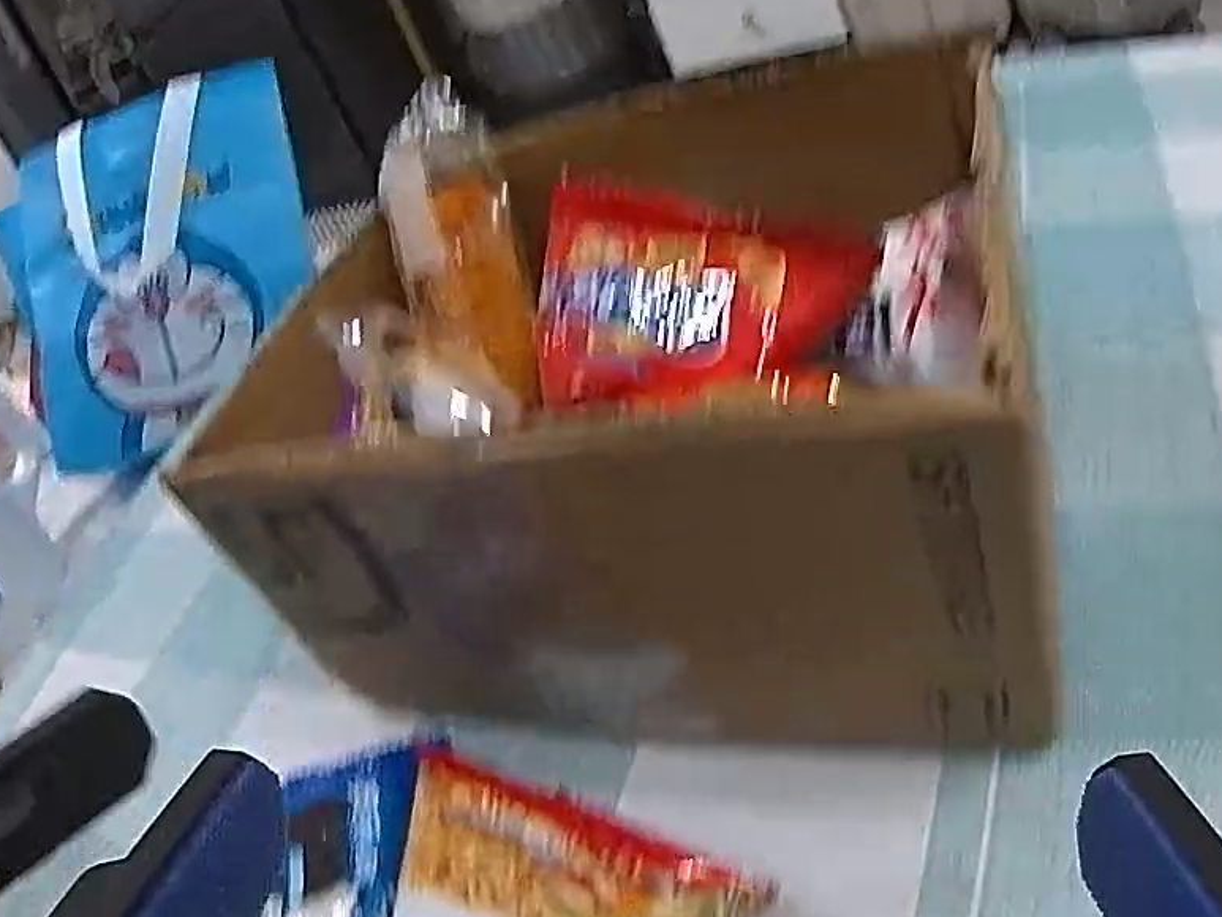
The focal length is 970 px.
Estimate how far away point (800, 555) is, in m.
0.178
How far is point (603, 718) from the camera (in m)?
0.245
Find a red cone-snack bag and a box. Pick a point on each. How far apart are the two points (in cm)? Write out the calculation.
Red cone-snack bag: at (667, 294), depth ≈ 22.1 cm
Box: at (843, 573), depth ≈ 17.8 cm
Gap in the image plane ≈ 6.9 cm
Depth gap = 22.1 − 17.8 = 4.3 cm
Total distance = √(gap in the image plane² + depth gap²) = √(6.9² + 4.3²) = 8.1 cm
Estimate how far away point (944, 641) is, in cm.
18.4
